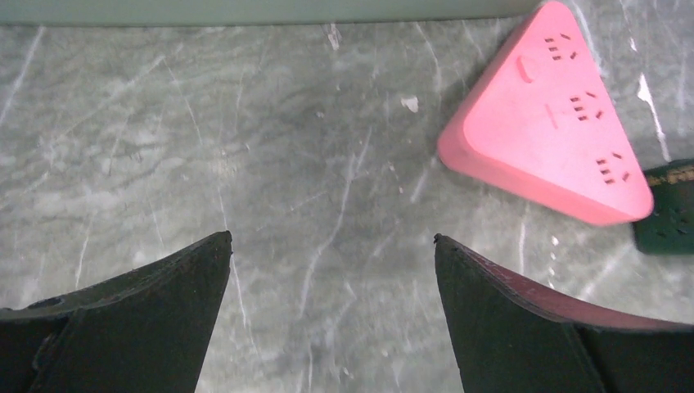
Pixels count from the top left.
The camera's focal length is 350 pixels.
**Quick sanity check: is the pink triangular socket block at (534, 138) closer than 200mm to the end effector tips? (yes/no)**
Yes.

